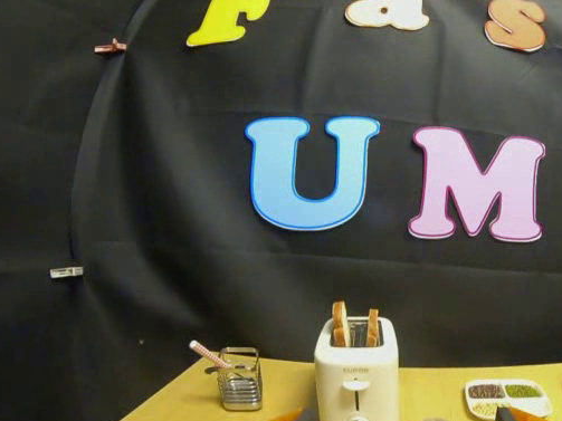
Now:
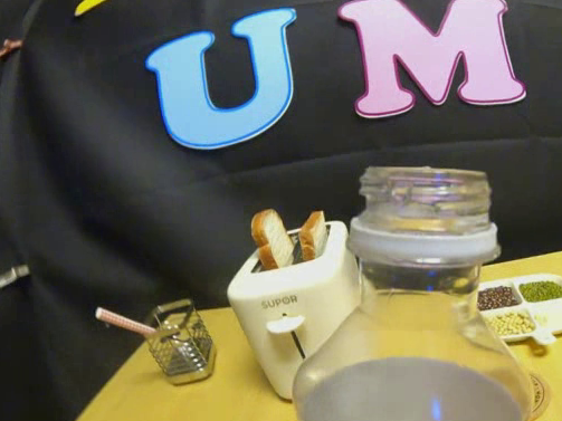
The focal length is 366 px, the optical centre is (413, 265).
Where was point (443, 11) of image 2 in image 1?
[494, 151]
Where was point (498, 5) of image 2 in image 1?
[538, 150]
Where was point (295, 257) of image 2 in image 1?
[355, 339]
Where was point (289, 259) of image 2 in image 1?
[351, 340]
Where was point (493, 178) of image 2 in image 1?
[501, 301]
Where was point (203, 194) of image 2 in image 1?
[270, 264]
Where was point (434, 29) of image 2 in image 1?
[483, 168]
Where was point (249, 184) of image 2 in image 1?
[310, 267]
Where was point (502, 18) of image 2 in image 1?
[538, 164]
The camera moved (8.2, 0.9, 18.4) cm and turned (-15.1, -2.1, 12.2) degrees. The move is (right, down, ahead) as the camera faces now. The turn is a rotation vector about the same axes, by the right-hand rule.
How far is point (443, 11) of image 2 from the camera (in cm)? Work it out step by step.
Match in image 1: (494, 151)
Lens distortion: too large to triangulate
Estimated depth ~ 55.8 cm
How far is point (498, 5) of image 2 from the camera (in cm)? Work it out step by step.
Match in image 1: (538, 150)
Lens distortion: too large to triangulate
Estimated depth ~ 56.8 cm
